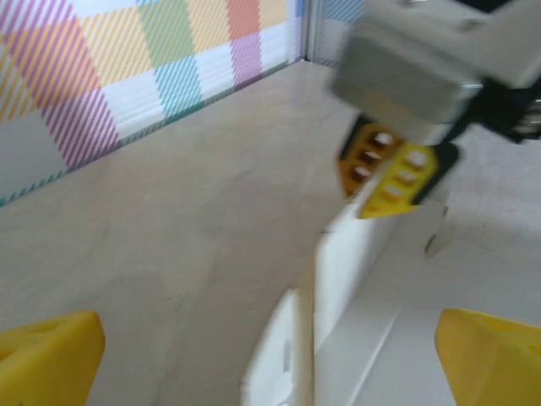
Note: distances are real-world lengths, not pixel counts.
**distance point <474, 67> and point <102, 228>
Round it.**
37 centimetres

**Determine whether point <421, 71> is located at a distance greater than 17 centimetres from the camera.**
no

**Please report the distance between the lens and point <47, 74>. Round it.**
41 centimetres

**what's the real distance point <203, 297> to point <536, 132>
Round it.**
26 centimetres

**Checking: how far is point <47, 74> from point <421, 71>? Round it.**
46 centimetres

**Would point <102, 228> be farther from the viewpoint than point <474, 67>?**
yes

